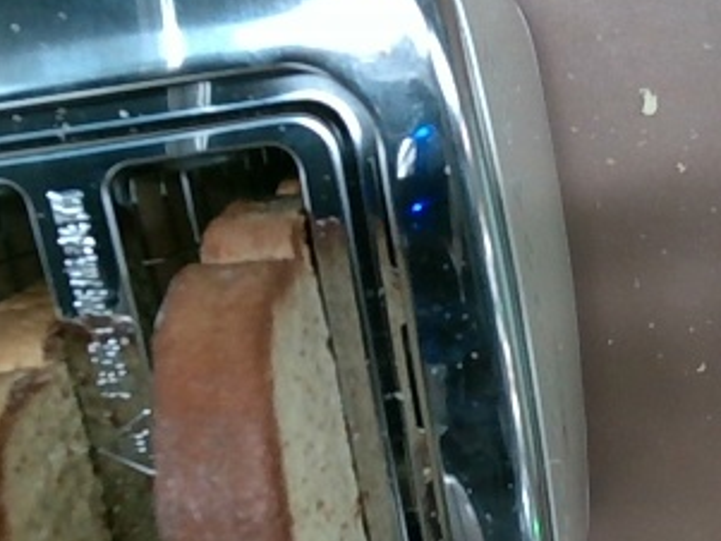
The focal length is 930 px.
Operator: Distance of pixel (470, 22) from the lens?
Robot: 0.169 meters.
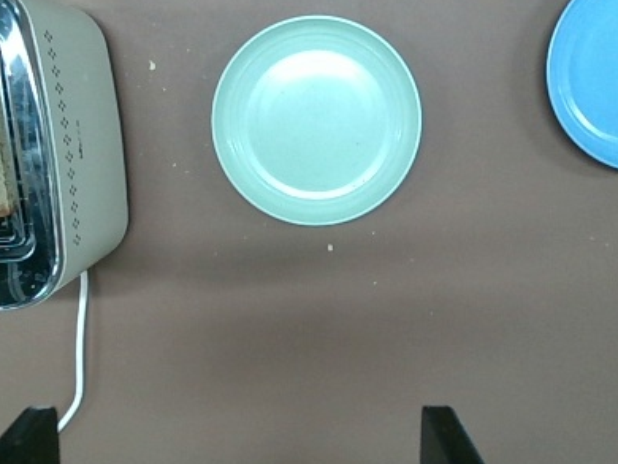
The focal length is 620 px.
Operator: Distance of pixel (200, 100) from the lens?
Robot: 0.600 meters.
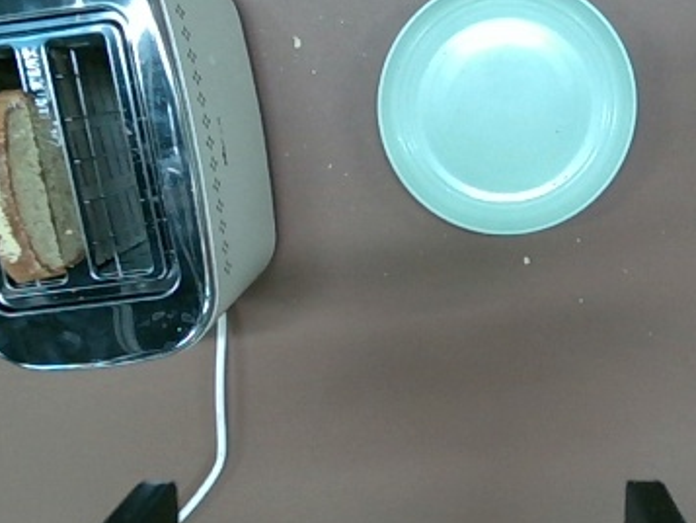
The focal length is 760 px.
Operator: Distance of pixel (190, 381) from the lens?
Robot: 0.685 meters.
